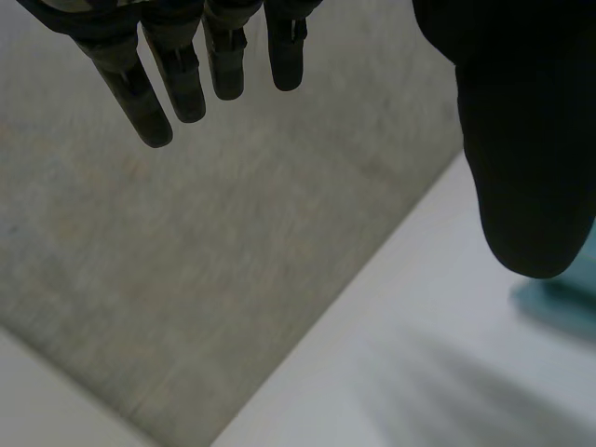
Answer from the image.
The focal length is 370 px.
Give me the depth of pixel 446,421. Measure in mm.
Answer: 293 mm
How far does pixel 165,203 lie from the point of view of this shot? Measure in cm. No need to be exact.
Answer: 60 cm
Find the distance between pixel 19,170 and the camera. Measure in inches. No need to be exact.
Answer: 22 in
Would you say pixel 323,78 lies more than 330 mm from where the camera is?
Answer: yes
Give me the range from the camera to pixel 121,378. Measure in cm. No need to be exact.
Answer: 60 cm
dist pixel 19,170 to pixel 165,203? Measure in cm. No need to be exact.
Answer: 23 cm
